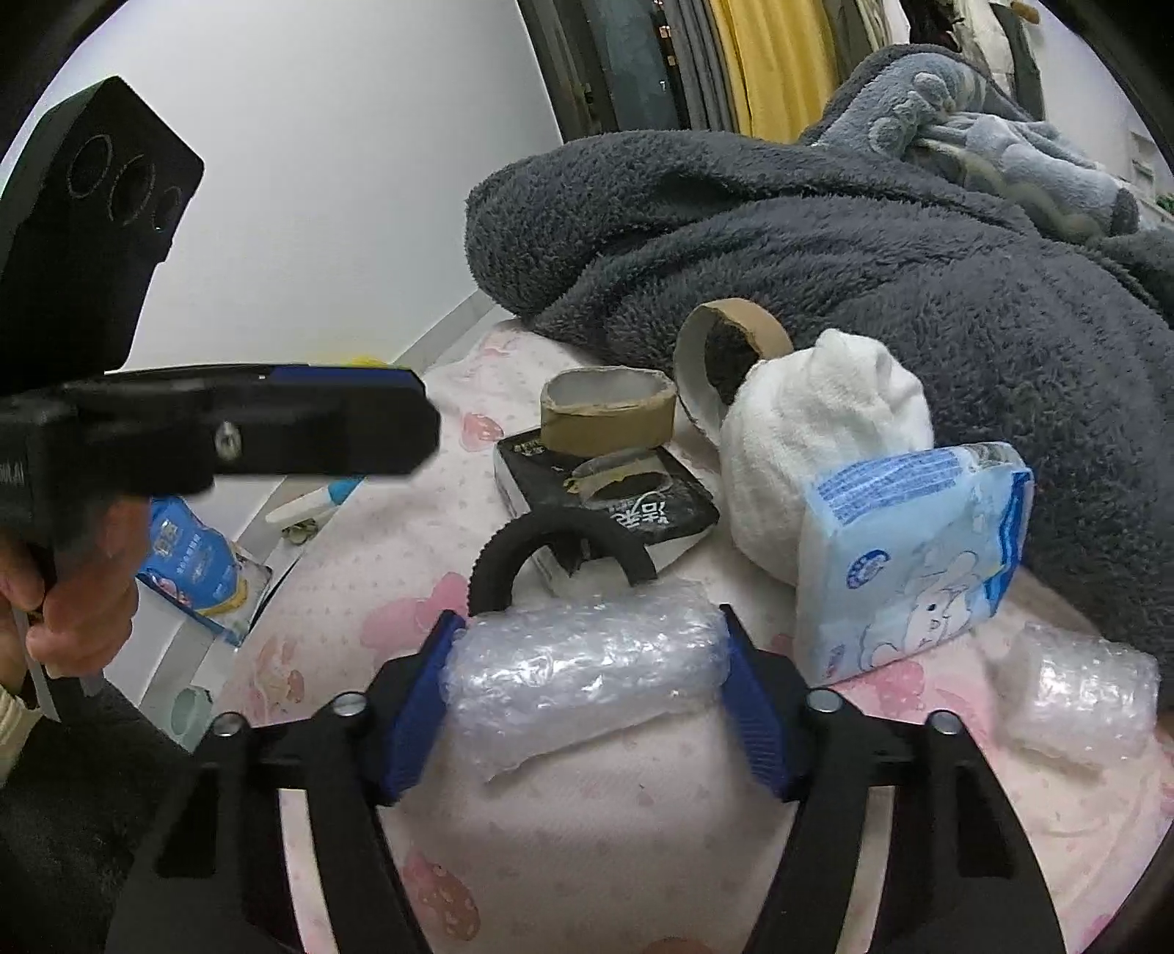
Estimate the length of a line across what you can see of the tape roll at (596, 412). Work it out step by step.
Real size ≈ 4.6 cm
Edges: (541, 413), (674, 410)
Size in pixels = √((674 - 541)² + (413 - 410)²) = 133 px
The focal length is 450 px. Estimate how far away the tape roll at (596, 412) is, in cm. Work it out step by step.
Distance from the camera = focal length × real size / size in pixels = 450 × 4.6 / 133 = 15.6 cm
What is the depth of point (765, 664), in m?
0.087
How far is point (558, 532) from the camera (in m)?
0.113
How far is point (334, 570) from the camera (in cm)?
16.9
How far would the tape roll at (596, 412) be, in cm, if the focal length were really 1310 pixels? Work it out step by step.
Distance from the camera = focal length × real size / size in pixels = 1310 × 4.6 / 133 = 45.3 cm
